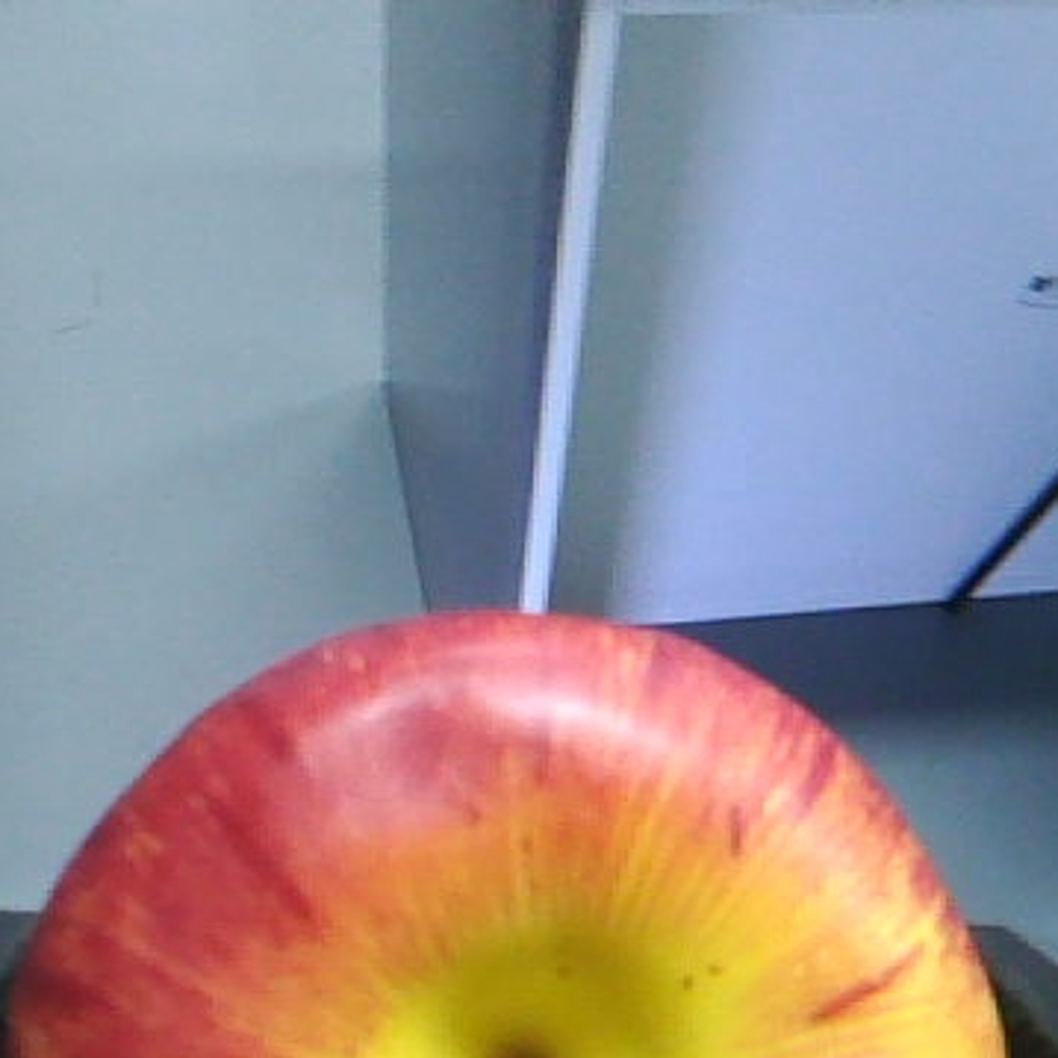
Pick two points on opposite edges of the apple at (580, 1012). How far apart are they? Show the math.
True size: about 7.0 cm
Endpoints: (10, 1012), (994, 1012)
Size in the image = 994 - 10 = 984 px
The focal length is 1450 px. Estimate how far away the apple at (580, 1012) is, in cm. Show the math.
Depth = focal length * true size / size in the image = 1450 * 7.0 / 984 = 10.3 cm
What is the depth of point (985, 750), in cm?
163.1
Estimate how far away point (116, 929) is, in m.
0.10
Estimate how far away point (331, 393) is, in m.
1.93
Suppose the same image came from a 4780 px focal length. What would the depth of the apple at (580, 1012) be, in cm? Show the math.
Depth = focal length * true size / size in the image = 4780 * 7.0 / 984 = 34.0 cm
